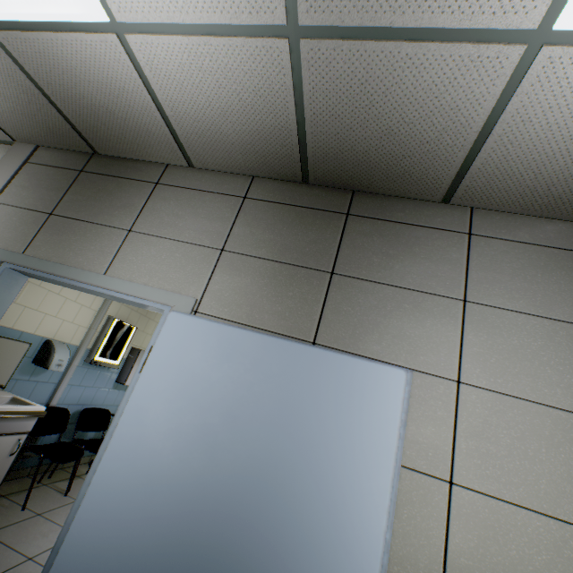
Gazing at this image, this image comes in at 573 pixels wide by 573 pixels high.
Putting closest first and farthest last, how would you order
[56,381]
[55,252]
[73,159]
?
[55,252] < [73,159] < [56,381]

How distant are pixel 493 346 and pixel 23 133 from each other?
4211 mm

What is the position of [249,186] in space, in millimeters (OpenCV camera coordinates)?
(-299, -803, 2305)

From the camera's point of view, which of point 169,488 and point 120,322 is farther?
point 120,322

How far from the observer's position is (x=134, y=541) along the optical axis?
135 centimetres

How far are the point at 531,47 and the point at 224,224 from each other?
6.08 ft

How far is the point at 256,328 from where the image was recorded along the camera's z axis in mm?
1829

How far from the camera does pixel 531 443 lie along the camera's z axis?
1.42 m

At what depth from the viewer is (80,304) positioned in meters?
3.73

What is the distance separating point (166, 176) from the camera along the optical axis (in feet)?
8.08

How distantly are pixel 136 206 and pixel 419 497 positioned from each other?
2.71 meters

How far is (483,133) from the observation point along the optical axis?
59.6 inches

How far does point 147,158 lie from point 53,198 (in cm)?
90

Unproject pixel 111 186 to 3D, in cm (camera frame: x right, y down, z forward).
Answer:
(-152, -87, 250)

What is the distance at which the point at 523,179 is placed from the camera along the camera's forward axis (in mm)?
1670

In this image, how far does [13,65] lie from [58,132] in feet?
1.88

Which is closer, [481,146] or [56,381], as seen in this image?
[481,146]

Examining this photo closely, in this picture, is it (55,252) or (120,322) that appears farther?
(120,322)

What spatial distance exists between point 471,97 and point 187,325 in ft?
6.30

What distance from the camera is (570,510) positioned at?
130 centimetres

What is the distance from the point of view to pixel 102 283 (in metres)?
2.08

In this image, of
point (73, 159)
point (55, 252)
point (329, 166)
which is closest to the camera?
point (329, 166)

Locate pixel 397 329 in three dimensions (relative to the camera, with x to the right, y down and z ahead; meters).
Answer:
(0.67, 0.26, 1.72)
